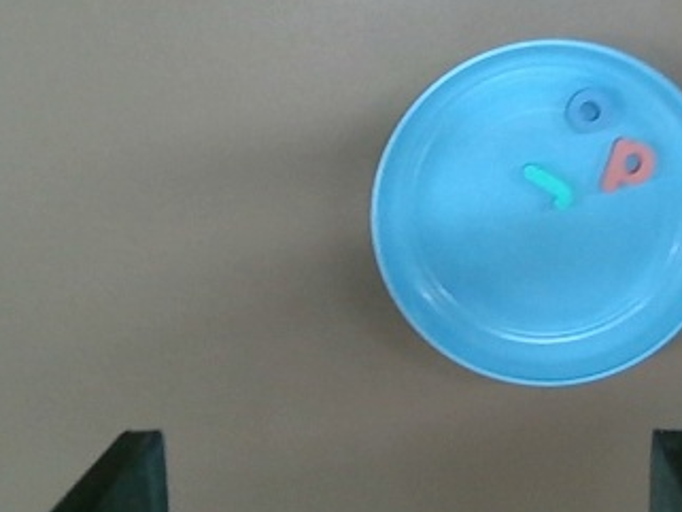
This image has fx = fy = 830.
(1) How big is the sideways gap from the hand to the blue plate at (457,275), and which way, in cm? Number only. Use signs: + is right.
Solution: +0.7
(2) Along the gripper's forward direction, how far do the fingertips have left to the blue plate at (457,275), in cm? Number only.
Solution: 30.6
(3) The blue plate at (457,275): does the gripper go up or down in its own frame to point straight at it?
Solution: down
